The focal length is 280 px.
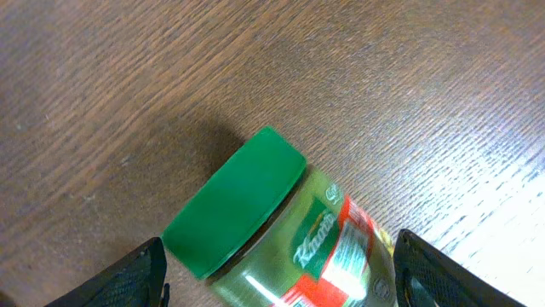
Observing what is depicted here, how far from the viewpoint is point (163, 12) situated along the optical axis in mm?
154

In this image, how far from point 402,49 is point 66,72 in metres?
0.190

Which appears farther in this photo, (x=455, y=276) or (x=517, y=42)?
(x=517, y=42)

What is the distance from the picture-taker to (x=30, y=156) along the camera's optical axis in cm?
15.3

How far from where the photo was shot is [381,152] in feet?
0.516

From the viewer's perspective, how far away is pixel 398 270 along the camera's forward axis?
0.096 meters

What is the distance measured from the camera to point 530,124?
15.9 cm

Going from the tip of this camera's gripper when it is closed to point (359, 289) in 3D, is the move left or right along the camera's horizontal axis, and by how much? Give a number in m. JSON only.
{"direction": "right", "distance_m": 0.031}

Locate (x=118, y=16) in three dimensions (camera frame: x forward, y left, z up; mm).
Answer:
(153, 86, 77)

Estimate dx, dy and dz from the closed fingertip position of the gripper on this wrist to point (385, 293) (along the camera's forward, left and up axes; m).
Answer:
(0.005, -0.042, -0.017)

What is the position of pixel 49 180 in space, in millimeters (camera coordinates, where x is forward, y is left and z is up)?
(153, 125, -15)

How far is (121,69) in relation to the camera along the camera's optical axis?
15.3 cm

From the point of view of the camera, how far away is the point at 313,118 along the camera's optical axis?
15.6 cm

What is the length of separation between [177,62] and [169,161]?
0.055 meters

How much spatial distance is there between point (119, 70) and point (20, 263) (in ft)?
0.398

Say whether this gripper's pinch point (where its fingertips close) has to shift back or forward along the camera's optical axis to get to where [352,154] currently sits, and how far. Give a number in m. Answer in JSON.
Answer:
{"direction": "forward", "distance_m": 0.062}

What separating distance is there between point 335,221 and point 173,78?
117 millimetres

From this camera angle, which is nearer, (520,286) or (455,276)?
(455,276)

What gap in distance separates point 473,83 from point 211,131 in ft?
0.502

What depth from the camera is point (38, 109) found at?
0.500 feet

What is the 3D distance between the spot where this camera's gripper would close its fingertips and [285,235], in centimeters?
1.3

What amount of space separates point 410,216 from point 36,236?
212 mm

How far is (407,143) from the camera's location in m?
0.158

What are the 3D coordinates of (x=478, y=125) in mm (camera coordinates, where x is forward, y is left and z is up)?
(158, -119, 16)

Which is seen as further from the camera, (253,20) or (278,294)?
(253,20)
